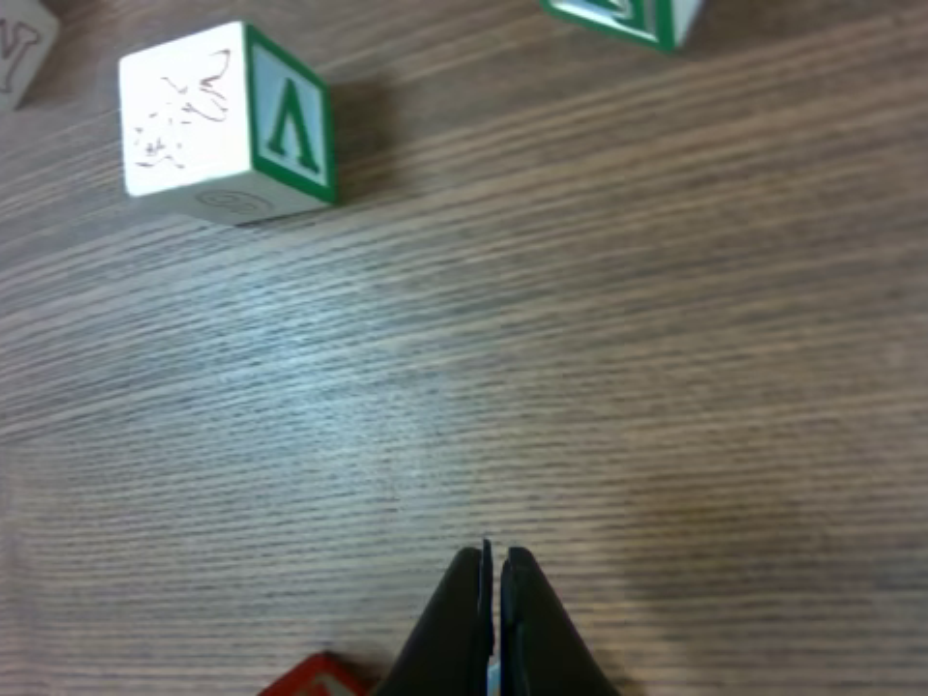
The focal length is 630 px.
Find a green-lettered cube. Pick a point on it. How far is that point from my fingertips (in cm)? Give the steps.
Where the fingertips would meet: at (493, 576), depth ≈ 9.5 cm
Green-lettered cube: at (227, 126), depth ≈ 11.7 cm
Ahead = object depth - fingertip depth = 11.7 - 9.5 = 2.2 cm
Right of the fingertips ≈ -5.0 cm
Down from the fingertips ≈ -7.6 cm
Distance = sqrt(ahead^2 + right^2 + down^2) = sqrt(2.2^2 + (-5.0)^2 + (-7.6)^2) = 9.4 cm
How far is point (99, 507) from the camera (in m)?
0.163
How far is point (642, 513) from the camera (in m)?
0.122
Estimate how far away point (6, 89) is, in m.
0.173
